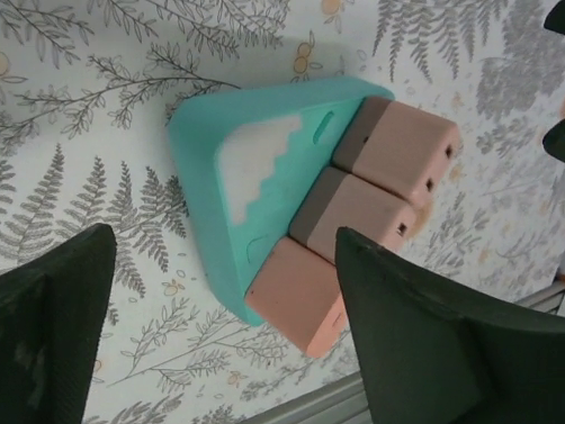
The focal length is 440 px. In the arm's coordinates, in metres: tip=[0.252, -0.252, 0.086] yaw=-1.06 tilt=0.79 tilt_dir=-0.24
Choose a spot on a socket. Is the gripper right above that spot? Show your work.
Socket: at (224, 160)
Where the gripper would land: (133, 176)
Error right in the picture ≈ 0.018 m
Error up in the picture ≈ 0.018 m
Picture right, in the arm's axes = (cos(yaw), sin(yaw)) = (cos(-1.06), sin(-1.06)) = (0.489, -0.872)
Picture up, in the arm's axes = (-sin(yaw), cos(yaw)) = (0.872, 0.489)
Move = error right · picture right + error up · picture up = 0.018 · (0.489, -0.872) + 0.018 · (0.872, 0.489) = (0.024, -0.007) m
Goal = tip + move = (0.252, -0.252) + (0.024, -0.007) = (0.276, -0.259) m
Distance to move = √(0.024² + (-0.007)²) = 0.025 m
Lined up (within 0.02 m)? 0.025 ≥ 0.02, so no
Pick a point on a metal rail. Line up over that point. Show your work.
Metal rail: at (314, 420)
Where the gripper would land: (133, 176)
Error right in the picture ≈ 0.153 m
Error up in the picture ≈ -0.254 m
Picture right, in the arm's axes = (cos(yaw), sin(yaw)) = (cos(-1.06), sin(-1.06)) = (0.489, -0.872)
Picture up, in the arm's axes = (-sin(yaw), cos(yaw)) = (0.872, 0.489)
Move = error right · picture right + error up · picture up = 0.153 · (0.489, -0.872) + (-0.254) · (0.872, 0.489) = (-0.147, -0.258) m
Goal = tip + move = (0.252, -0.252) + (-0.147, -0.258) = (0.105, -0.510) m
Distance to move = √((-0.147)² + (-0.258)²) = 0.297 m
Already lined up (within 0.02 m)? 0.297 ≥ 0.02, so no
